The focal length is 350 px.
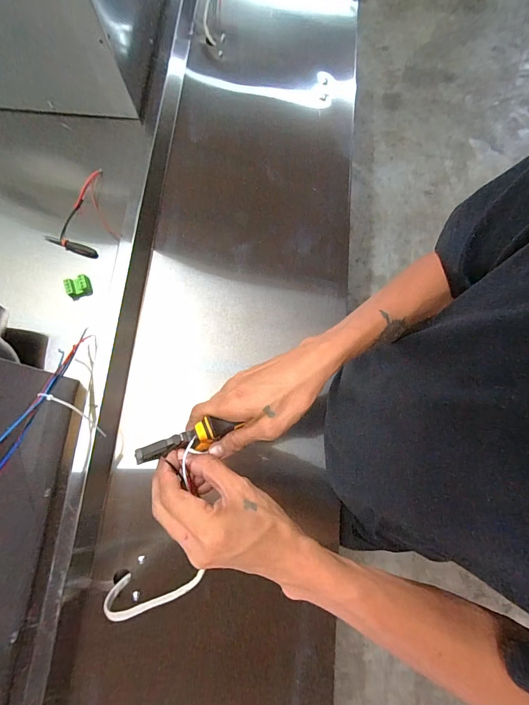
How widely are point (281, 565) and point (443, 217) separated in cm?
171.3

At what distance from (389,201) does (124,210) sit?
1276 mm

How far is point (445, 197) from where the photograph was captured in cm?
157.6

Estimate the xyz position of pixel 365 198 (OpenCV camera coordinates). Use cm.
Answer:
(46.5, -70.7, 156.2)

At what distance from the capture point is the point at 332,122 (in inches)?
63.84

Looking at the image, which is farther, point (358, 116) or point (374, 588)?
point (358, 116)

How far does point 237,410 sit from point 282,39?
2.47 meters

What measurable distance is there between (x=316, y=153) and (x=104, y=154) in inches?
49.48

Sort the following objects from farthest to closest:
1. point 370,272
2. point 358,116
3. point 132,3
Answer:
point 358,116, point 370,272, point 132,3

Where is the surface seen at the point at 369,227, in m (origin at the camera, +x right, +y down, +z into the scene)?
(0.479, -0.564, 1.544)

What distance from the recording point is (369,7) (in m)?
1.77

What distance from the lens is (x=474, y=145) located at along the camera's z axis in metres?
1.61

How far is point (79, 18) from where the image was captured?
0.40 meters

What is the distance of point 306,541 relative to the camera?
0.30 metres

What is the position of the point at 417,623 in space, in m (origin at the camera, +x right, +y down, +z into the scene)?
(0.127, 0.224, 0.286)

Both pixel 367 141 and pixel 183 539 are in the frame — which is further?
pixel 367 141

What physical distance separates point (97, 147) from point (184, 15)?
16.15 inches

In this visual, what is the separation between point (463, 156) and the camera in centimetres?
158.6

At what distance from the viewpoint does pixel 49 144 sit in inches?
23.25

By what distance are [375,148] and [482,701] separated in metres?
1.87

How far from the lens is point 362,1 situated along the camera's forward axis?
69.62 inches

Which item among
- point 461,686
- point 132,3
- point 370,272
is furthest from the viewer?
point 370,272

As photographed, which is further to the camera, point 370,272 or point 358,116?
point 358,116
